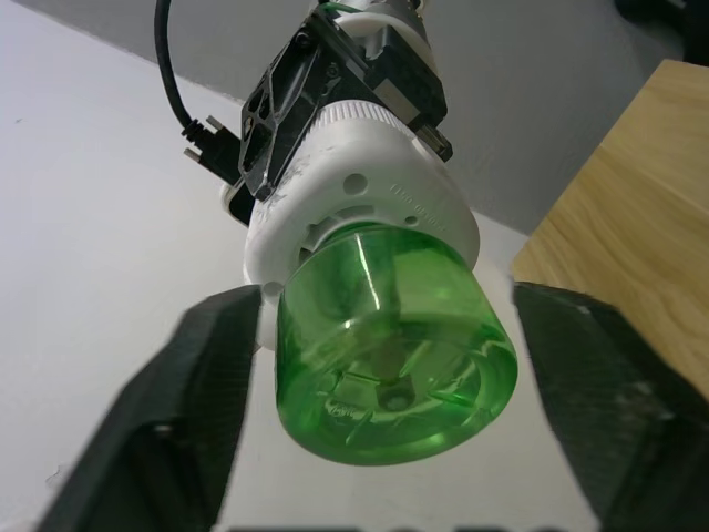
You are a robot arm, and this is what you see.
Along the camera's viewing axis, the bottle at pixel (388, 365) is 8 centimeters out.
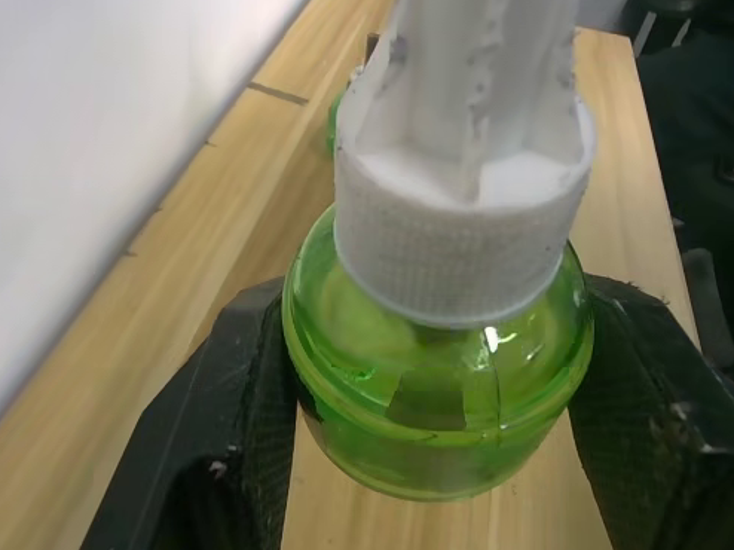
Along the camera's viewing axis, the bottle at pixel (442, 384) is 7 centimeters out.
